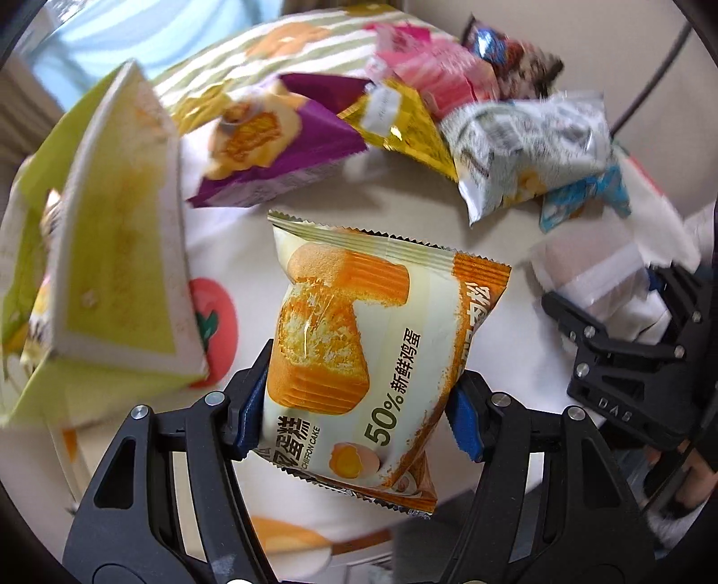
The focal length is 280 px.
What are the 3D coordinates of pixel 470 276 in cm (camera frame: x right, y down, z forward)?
(4.1, 0.0, 9.6)

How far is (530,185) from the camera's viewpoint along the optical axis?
153mm

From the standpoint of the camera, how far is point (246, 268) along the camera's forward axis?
186mm

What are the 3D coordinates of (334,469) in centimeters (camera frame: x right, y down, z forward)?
(-0.8, 6.3, 7.4)

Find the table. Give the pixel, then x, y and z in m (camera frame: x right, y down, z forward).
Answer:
(234, 234), at (-0.096, -0.032, 0.196)

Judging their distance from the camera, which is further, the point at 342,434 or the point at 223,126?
the point at 223,126

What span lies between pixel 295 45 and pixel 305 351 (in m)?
0.958

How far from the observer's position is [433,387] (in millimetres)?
80

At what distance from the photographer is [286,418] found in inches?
2.96

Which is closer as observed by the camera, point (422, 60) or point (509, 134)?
point (509, 134)

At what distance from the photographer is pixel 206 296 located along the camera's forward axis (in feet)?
0.594

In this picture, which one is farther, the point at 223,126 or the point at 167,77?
the point at 167,77

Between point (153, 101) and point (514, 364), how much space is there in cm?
39.4

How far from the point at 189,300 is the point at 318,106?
155mm

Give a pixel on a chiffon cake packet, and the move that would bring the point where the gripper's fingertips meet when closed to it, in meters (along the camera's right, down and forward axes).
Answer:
[359,351], offset (0.000, -0.013, -0.052)

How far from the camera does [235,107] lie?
0.437 ft

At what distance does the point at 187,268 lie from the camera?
7.47 inches

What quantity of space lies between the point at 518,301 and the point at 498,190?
0.071m

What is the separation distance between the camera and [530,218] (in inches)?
7.05

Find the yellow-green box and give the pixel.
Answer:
[117,269]
